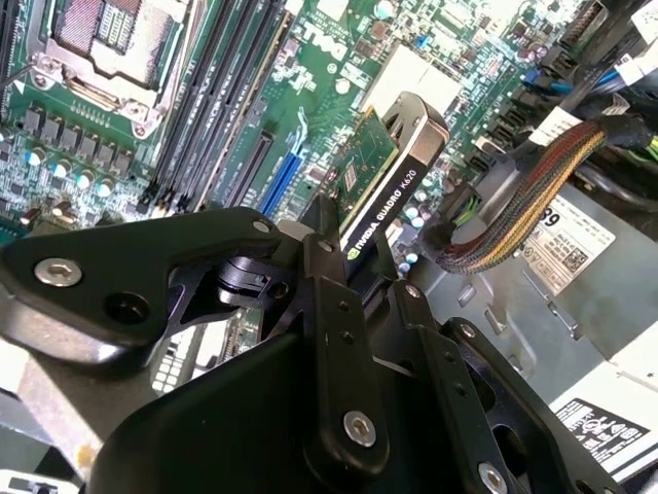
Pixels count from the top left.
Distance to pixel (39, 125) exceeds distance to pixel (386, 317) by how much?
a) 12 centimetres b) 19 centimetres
a) 12 centimetres

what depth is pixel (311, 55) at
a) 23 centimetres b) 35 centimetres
a) 23 centimetres

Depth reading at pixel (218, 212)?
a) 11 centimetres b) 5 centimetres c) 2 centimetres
a) 11 centimetres

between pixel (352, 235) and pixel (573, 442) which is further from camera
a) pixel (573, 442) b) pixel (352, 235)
b) pixel (352, 235)

